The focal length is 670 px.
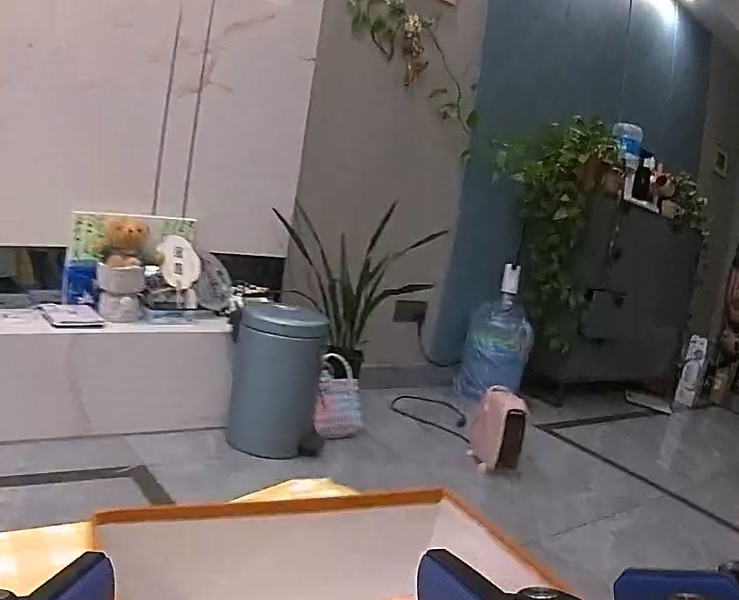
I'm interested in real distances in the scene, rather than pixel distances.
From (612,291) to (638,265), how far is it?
231mm

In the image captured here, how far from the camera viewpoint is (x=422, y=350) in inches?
103.22

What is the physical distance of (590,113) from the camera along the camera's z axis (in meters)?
2.90

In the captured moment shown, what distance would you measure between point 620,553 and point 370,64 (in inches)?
66.83

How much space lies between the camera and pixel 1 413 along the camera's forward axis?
147.6 centimetres

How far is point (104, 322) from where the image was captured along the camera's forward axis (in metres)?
1.68

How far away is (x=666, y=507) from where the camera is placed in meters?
1.87

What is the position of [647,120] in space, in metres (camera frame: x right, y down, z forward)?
(1.464, -0.967, 3.199)

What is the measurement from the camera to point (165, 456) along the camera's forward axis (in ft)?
5.36

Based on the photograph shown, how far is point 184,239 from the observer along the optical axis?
1.93 m

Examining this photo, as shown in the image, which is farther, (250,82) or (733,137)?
(733,137)

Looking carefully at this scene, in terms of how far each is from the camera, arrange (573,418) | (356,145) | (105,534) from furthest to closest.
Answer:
(573,418)
(356,145)
(105,534)

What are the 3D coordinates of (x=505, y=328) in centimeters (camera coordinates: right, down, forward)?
(52.1, 10.0, 252.7)

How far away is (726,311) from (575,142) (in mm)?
2337

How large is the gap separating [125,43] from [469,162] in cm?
135.1

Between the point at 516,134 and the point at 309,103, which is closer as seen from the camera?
the point at 309,103

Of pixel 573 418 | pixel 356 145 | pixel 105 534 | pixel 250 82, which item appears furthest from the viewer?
pixel 573 418

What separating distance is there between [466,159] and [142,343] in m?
1.45

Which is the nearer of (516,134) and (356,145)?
(356,145)

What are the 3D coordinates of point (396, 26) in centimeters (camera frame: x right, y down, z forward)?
(12.2, -97.1, 222.8)

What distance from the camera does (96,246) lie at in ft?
5.76

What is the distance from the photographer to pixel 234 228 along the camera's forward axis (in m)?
2.04

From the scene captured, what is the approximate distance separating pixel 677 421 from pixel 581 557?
1.70 meters
